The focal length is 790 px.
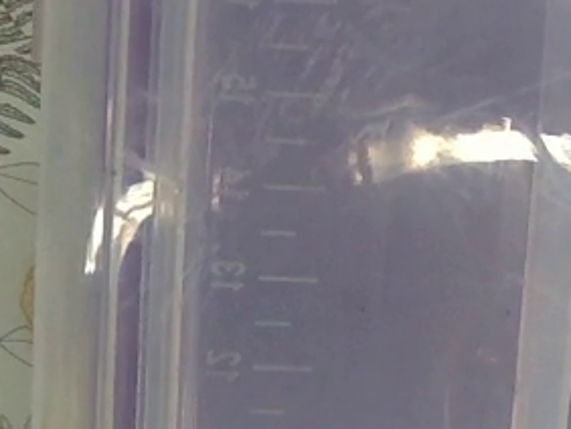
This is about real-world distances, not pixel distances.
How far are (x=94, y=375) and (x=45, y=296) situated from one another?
0.081 ft

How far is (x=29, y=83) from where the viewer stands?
0.207m

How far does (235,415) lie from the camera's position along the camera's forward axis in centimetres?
21.4

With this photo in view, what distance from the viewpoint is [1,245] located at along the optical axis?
0.213m

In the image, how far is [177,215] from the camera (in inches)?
8.18

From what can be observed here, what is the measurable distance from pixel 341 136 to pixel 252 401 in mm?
74

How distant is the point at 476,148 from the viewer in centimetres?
20.7

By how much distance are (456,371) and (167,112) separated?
103 mm

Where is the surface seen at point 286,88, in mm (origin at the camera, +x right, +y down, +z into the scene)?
(0, -33, 204)

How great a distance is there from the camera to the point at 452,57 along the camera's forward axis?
0.204 meters

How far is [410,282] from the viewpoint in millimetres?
210

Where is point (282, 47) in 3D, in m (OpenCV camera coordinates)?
(-0.001, -0.044, 0.203)

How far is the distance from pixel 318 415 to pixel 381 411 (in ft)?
0.055

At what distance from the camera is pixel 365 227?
0.209 m

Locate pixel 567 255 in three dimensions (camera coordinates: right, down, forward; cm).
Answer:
(7.6, 1.1, 21.1)

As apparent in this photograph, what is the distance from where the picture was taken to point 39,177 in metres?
0.210

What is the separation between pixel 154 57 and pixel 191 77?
0.011 meters

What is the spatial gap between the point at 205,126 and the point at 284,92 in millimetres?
22
